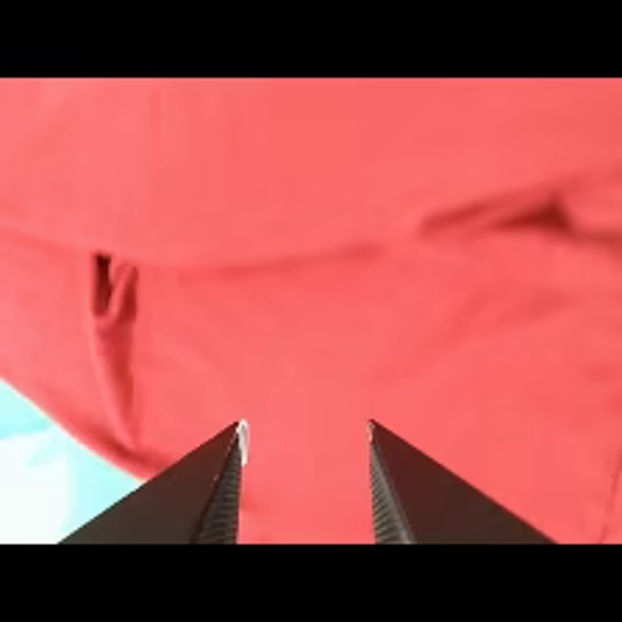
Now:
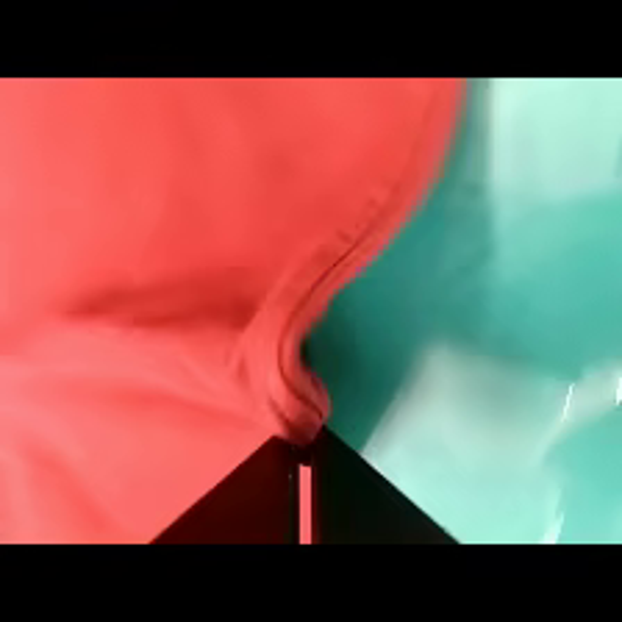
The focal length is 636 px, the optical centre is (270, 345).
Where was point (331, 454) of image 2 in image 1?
on the gripper
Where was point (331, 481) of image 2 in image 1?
on the gripper
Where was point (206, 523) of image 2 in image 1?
on the gripper
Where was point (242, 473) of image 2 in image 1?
on the gripper
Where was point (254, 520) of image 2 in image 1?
on the gripper
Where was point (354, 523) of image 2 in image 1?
on the gripper
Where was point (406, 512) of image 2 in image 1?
on the gripper
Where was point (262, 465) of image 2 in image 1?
on the gripper
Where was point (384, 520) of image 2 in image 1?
on the gripper
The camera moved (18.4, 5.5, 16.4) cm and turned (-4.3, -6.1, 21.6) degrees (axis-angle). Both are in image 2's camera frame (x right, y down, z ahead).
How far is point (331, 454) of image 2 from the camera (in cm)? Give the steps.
Same point in image 1: it moves with the camera, so can't triangulate
Depth by eye ≈ 14.2 cm
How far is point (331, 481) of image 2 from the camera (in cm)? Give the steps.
Same point in image 1: it moves with the camera, so can't triangulate
Depth by eye ≈ 12.8 cm
